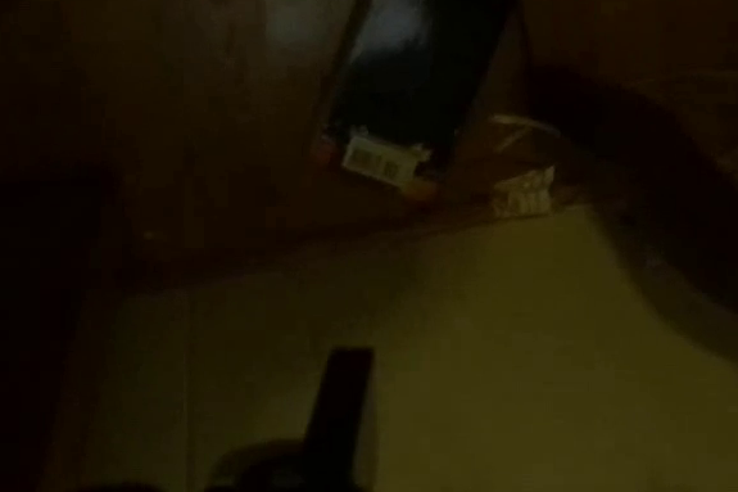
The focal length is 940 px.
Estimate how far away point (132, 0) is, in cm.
69.5
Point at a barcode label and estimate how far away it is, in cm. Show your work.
Location: (374, 159)
Edge pixels: (346, 149), (414, 173)
Span in pixels = sqrt((414 - 346)^2 + (173 - 149)^2) = 72 px
True span: about 5.9 cm
Depth = focal length * true span / span in pixels = 940 * 5.9 / 72 = 77.0 cm
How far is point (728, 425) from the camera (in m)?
0.518
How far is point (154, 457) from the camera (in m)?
0.550
